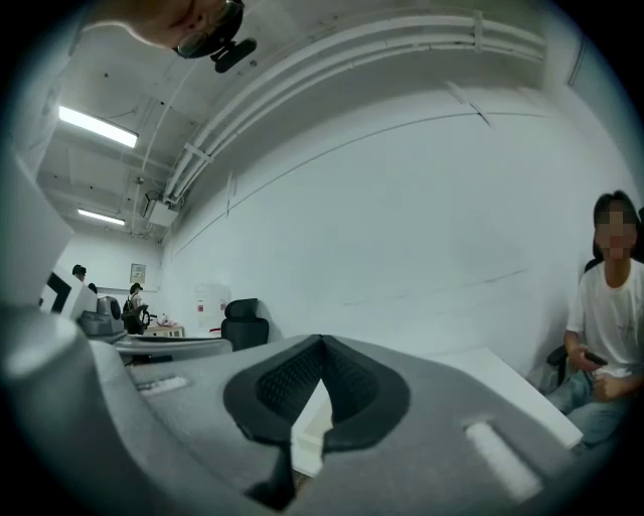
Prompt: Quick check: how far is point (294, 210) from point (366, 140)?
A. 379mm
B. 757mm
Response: B

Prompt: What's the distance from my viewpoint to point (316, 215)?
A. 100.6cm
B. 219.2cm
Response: A

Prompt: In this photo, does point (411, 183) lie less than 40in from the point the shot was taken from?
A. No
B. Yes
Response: B

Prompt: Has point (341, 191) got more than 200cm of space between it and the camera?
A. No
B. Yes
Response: A

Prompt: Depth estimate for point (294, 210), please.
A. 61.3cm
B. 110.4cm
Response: B

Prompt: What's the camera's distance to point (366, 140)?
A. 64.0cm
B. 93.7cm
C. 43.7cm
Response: B

